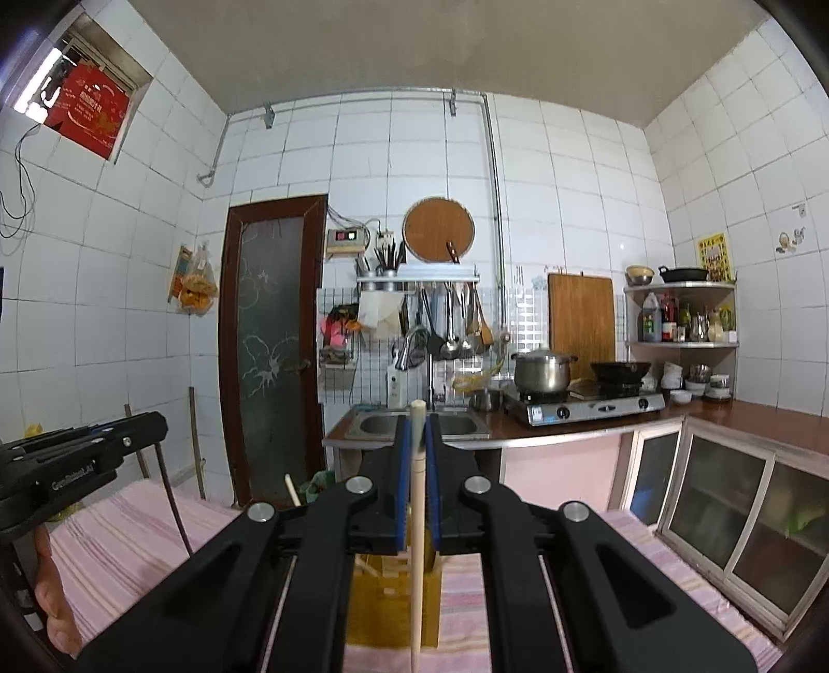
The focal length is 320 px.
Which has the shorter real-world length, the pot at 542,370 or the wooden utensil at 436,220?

The pot.

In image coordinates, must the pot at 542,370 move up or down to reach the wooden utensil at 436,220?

Up.

